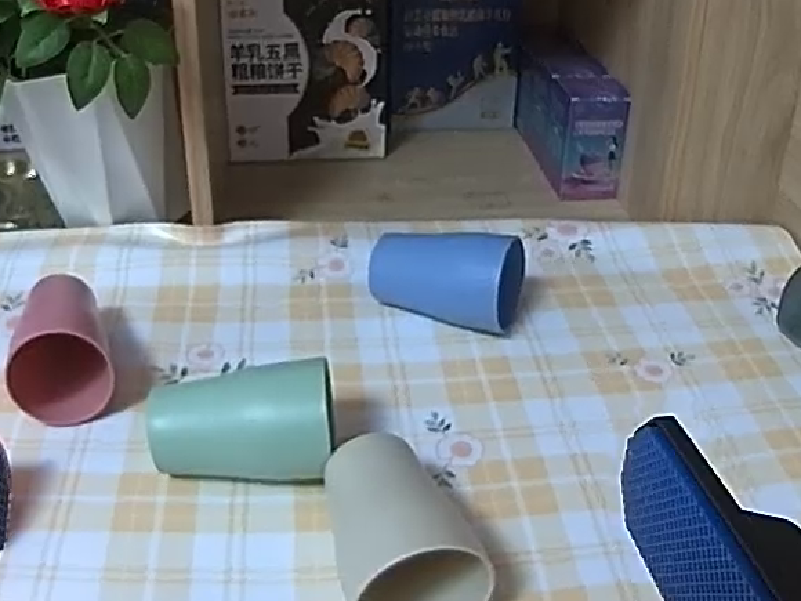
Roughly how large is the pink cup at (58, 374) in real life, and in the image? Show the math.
Actual span ≈ 10.2 cm
Edge pixels: (36, 284), (72, 425)
Span in the image = √((72 - 36)² + (425 - 284)²) = 146 px
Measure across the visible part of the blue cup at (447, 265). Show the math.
Actual span ≈ 6.5 cm
Edge pixels: (436, 319), (454, 234)
Span in the image = √((454 - 436)² + (319 - 234)²) = 87 px
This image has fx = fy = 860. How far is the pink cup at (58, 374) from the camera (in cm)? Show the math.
Distance from the camera = focal length × actual span / span in the image = 860 × 10.2 / 146 = 60.1 cm
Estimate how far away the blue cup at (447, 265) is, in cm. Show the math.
Distance from the camera = focal length × actual span / span in the image = 860 × 6.5 / 87 = 64.3 cm
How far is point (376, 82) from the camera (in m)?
0.919
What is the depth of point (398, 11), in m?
0.950
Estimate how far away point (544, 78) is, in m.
0.892
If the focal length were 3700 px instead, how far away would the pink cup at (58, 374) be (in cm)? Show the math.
Distance from the camera = focal length × actual span / span in the image = 3700 × 10.2 / 146 = 258.5 cm
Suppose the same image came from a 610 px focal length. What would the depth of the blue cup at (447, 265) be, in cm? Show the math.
Distance from the camera = focal length × actual span / span in the image = 610 × 6.5 / 87 = 45.6 cm
